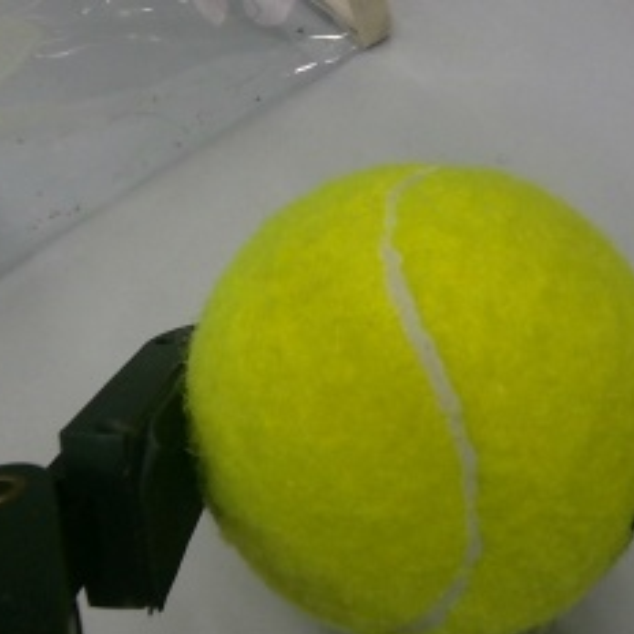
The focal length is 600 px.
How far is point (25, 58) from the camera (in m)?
0.184
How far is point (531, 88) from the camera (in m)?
0.166
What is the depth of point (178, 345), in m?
0.087
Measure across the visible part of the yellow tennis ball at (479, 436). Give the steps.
Real size ≈ 5.8 cm
Edges: (230, 270), (630, 537)
Size in the image = √((630 − 230)² + (537 − 270)²) = 481 px
